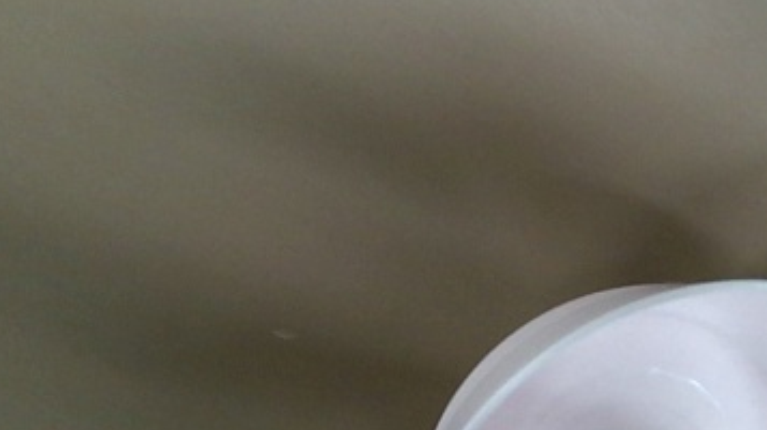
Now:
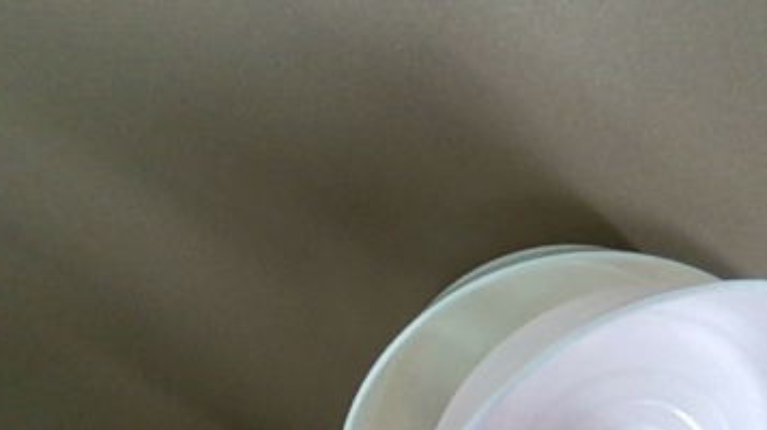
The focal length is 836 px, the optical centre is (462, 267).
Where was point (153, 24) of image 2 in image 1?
[534, 123]
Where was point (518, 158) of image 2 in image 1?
out of view
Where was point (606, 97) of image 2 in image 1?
out of view
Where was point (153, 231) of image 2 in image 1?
[556, 282]
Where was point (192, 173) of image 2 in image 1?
[580, 230]
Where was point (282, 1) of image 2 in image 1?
[632, 78]
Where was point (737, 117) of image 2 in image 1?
out of view
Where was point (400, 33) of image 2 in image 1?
[732, 78]
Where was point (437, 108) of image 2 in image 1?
out of view
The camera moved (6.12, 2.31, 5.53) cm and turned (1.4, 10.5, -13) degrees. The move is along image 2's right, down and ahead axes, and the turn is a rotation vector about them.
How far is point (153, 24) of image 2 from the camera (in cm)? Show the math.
Same point in image 1: (534, 123)
Lens distortion: small
Corrected for the turn = (534, 123) rotated by (-1.4, -10.5, 13) degrees = (410, 147)
Disparity in x = 410 − 153 = 257 px
Pixels from centre = 410 − 462 = -52 px
Depth = (focal length × move right − pixels from centre × move ahead) / disparity = (836 × 6.12 − (-52) × 5.53) / 257 = (5116.32 − (-287.56)) / 257 = 5403.88 / 257 = 21.0 cm
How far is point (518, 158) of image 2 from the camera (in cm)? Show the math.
Same point in image 1: out of view, so can't triangulate
Estimated depth ≈ 22.3 cm
